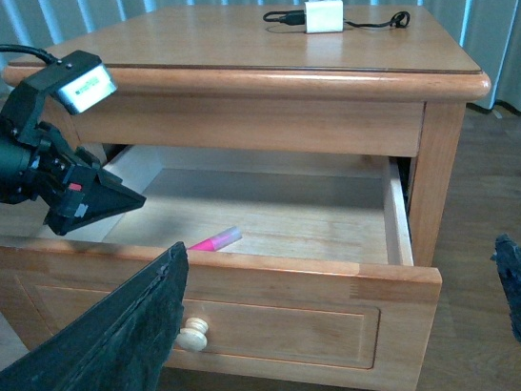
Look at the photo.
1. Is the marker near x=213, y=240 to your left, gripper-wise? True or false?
true
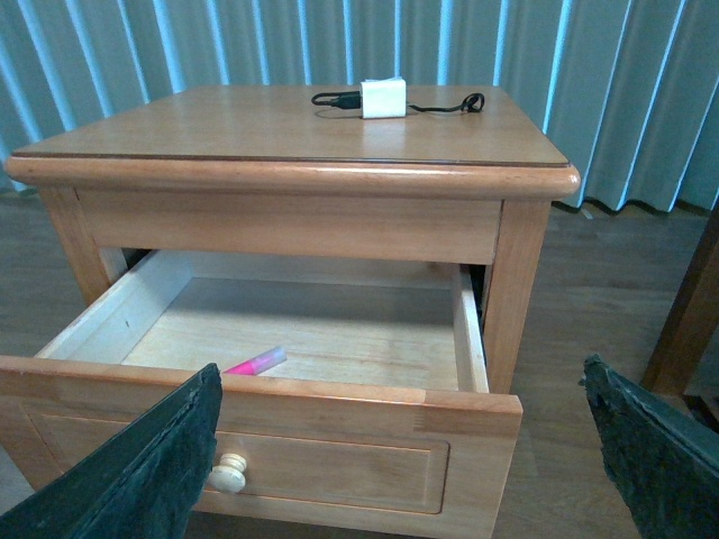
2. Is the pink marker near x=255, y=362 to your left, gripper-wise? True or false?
true
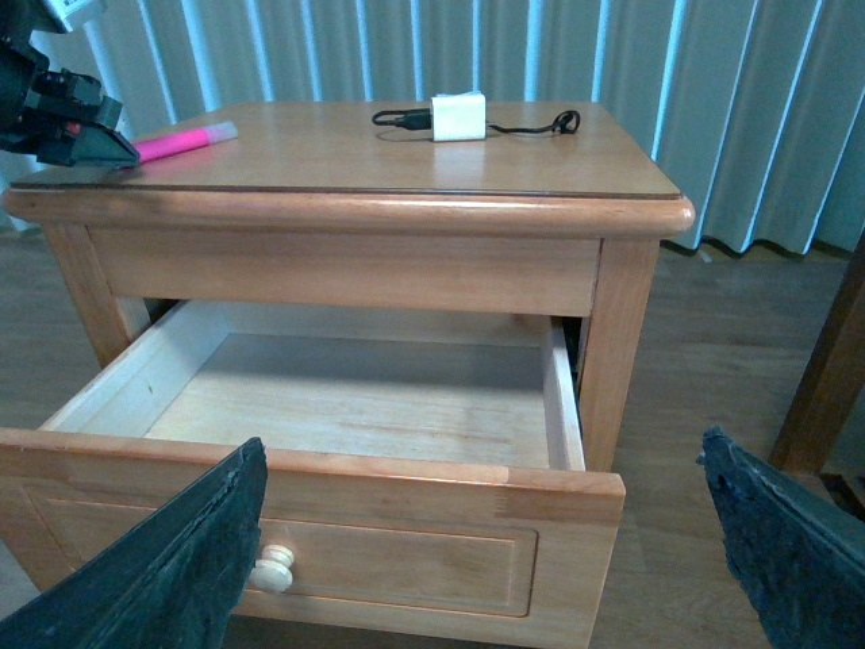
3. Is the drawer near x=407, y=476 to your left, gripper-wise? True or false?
true
